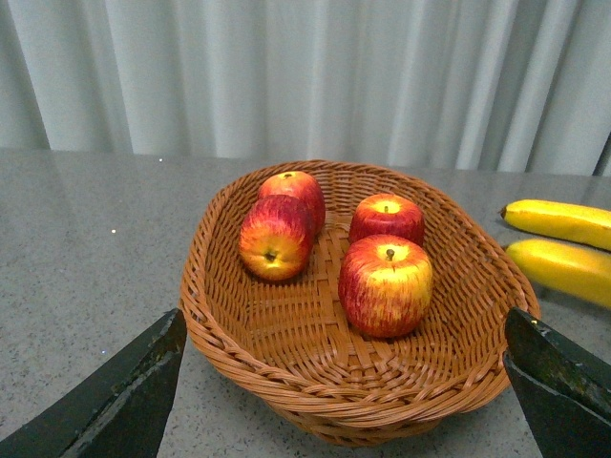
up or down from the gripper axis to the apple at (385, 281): Down.
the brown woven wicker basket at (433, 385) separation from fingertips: 4.2 in.
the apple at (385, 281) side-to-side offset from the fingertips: Right by 1.7 in.
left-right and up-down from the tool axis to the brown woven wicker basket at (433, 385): Right by 2.1 in, then down by 3.3 in.
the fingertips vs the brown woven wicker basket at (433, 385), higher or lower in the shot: Higher.
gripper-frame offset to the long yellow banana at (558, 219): Right by 11.2 in, then down by 5.3 in, then forward by 12.2 in.
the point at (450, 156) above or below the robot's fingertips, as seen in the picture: Above.
